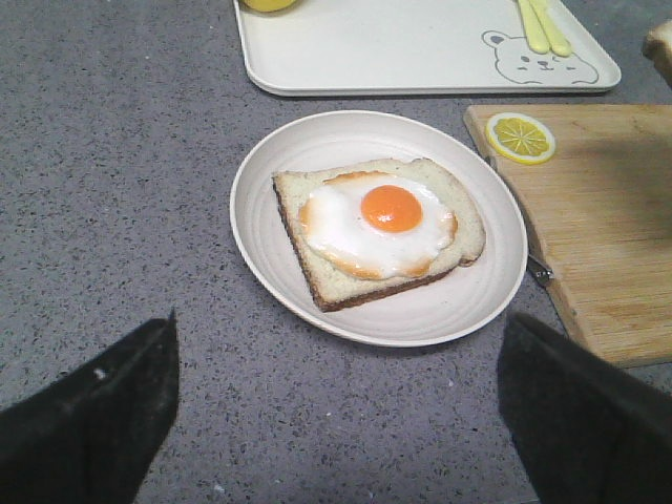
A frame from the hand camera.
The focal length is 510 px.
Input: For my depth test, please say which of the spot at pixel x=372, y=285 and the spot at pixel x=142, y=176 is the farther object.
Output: the spot at pixel x=142, y=176
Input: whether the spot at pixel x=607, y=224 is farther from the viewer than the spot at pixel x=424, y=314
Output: yes
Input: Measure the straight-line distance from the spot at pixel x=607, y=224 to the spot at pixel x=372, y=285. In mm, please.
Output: approx. 196mm
